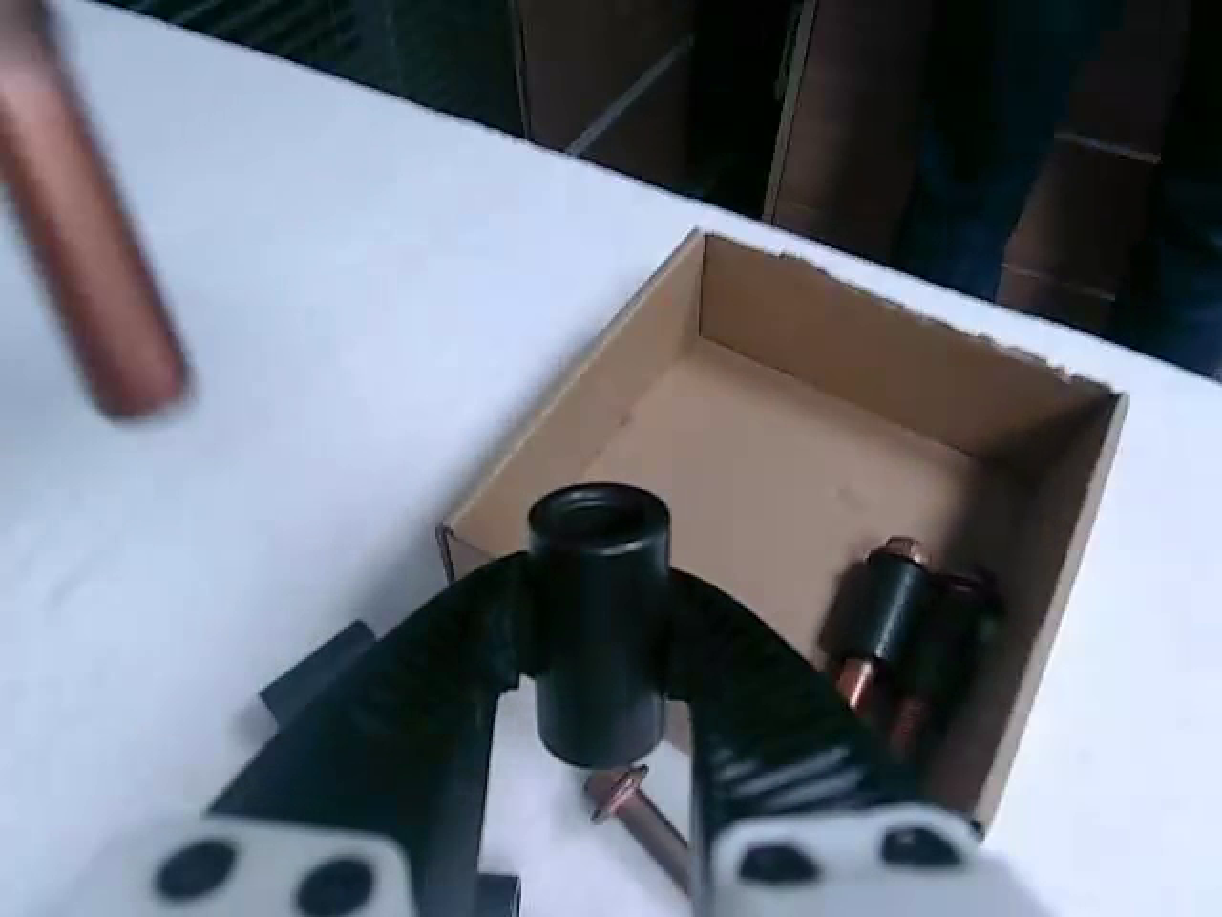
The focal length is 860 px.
Ignore everything else; how wide is the black sleeve?
Answer:
1.9 centimeters
What's the span of the black sleeve along its longest direction?
(A) 2.1 centimeters
(B) 3.1 centimeters
(C) 4.6 centimeters
(D) 1.4 centimeters
Answer:
C
depth of the cardboard box
(A) 31.8 centimeters
(B) 55.6 centimeters
(C) 97.4 centimeters
(D) 18.1 centimeters
Answer:
A
